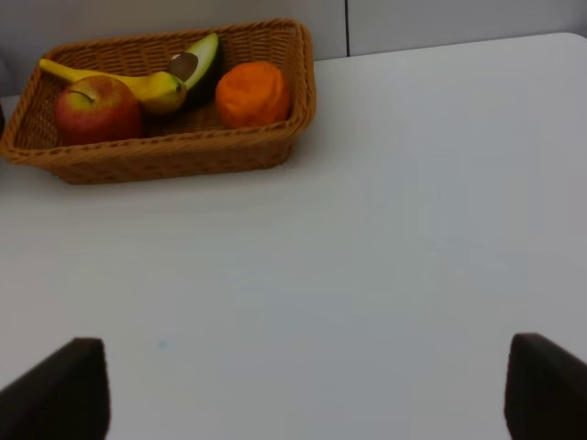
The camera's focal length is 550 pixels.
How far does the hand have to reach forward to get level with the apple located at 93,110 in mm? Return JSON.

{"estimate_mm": 403}

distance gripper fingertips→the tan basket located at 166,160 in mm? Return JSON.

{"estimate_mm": 420}

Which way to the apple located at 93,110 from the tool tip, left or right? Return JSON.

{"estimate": "left"}

